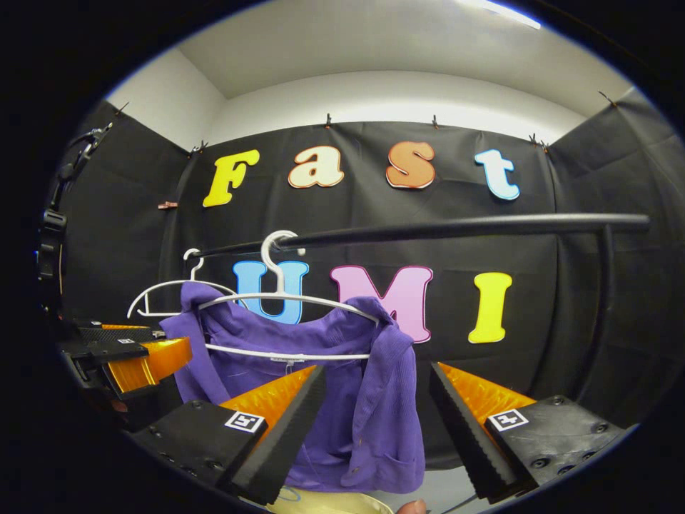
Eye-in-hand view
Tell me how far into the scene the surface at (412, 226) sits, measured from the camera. Around 19.8 cm
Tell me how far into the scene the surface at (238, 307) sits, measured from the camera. Around 31.3 cm
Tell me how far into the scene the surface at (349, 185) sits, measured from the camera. Around 84.0 cm
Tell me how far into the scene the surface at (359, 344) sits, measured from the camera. Around 31.1 cm
